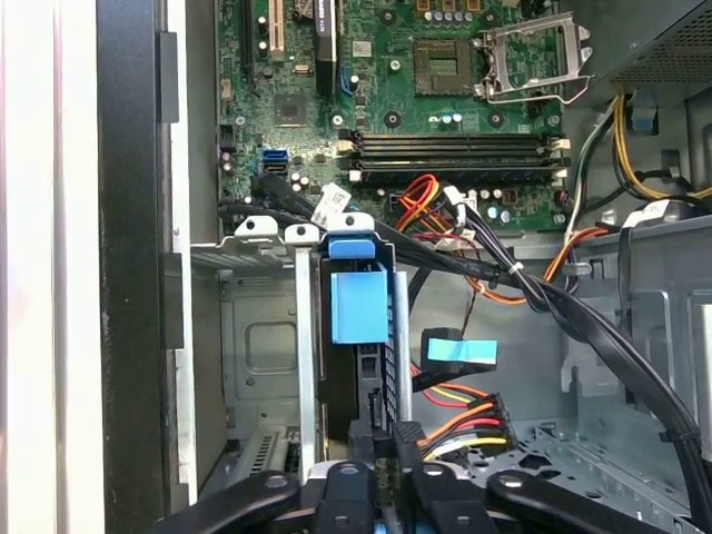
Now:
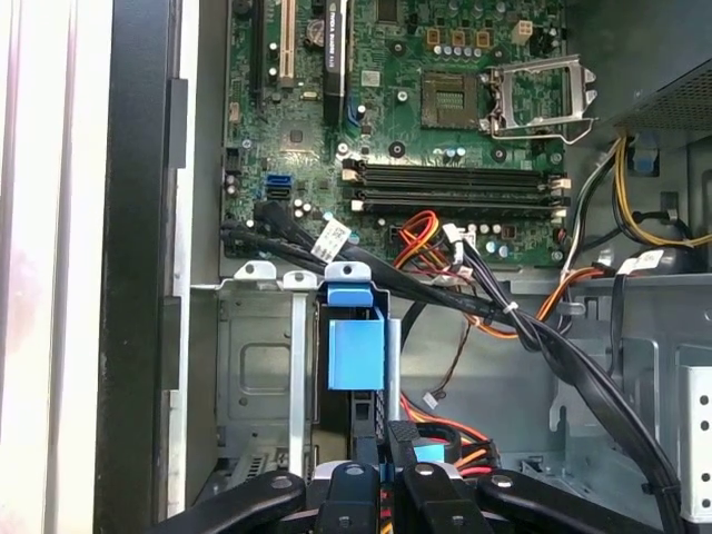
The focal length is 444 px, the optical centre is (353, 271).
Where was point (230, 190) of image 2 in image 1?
[226, 167]
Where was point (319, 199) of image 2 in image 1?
[317, 173]
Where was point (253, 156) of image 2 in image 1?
[247, 133]
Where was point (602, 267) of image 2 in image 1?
[606, 226]
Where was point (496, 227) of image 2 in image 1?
[497, 192]
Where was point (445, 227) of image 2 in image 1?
[446, 190]
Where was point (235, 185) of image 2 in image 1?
[231, 162]
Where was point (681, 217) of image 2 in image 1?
[683, 174]
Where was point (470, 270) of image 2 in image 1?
[472, 233]
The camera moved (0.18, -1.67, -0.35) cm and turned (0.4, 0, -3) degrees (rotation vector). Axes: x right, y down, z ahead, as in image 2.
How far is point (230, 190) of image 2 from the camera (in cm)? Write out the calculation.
Same point in image 1: (226, 167)
Lens distortion: small
Corrected for the turn = (226, 167) rotated by (-0.4, 0, 3) degrees = (232, 164)
Parallax in y = 164 - 190 = -26 px
Pixels from centre = 164 - 271 = -107 px
Depth = (focal length * move down - pixels from centre * move ahead) / parallax = (444 * (-1.67) - (-107) * (-0.35)) / (-26) = (-741.48 - 37.45) / (-26) = -778.93 / (-26) = 30.0 cm
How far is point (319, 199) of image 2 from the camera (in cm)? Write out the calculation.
Same point in image 1: (317, 173)
Lens distortion: small
Corrected for the turn = (317, 173) rotated by (-0.4, 0, 3) degrees = (322, 174)
Parallax in y = 174 - 199 = -25 px
Pixels from centre = 174 - 271 = -97 px
Depth = (focal length * move down - pixels from centre * move ahead) / parallax = (444 * (-1.67) - (-97) * (-0.35)) / (-25) = (-741.48 - 33.95) / (-25) = -775.43 / (-25) = 31.0 cm
